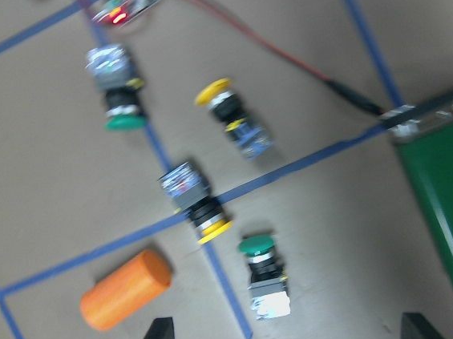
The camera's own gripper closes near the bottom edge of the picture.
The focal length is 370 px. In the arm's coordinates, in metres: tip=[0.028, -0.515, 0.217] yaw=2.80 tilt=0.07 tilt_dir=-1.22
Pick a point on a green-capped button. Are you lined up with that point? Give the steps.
Green-capped button: pixel (256, 245)
Where the gripper would land: (279, 233)
Offset right in the picture: about -0.023 m
Offset up in the picture: about -0.007 m
Picture right, in the arm's axes = (cos(yaw), sin(yaw)) = (cos(2.80), sin(2.80)) = (-0.942, 0.335)
Picture up, in the arm's axes = (-sin(yaw), cos(yaw)) = (-0.335, -0.942)
Move = offset right * picture right + offset up * picture up = -0.023 * (-0.942, 0.335) + (-0.007) * (-0.335, -0.942) = (0.024, -0.001) m
Goal = tip + move = (0.028, -0.515) + (0.024, -0.001) = (0.052, -0.516) m
Length of the move = sqrt(0.024^2 + (-0.001)^2) = 0.024 m
Lined up (within 0.02 m)? 0.024 >= 0.02, so no
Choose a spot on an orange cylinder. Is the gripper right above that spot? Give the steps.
Orange cylinder: pixel (143, 277)
Where the gripper would land: (279, 233)
Offset right in the picture: about -0.129 m
Offset up in the picture: about -0.033 m
Picture right, in the arm's axes = (cos(yaw), sin(yaw)) = (cos(2.80), sin(2.80)) = (-0.942, 0.335)
Picture up, in the arm's axes = (-sin(yaw), cos(yaw)) = (-0.335, -0.942)
Move = offset right * picture right + offset up * picture up = -0.129 * (-0.942, 0.335) + (-0.033) * (-0.335, -0.942) = (0.133, -0.012) m
Goal = tip + move = (0.028, -0.515) + (0.133, -0.012) = (0.161, -0.527) m
Length of the move = sqrt(0.133^2 + (-0.012)^2) = 0.134 m
Lined up (within 0.02 m)? 0.134 >= 0.02, so no
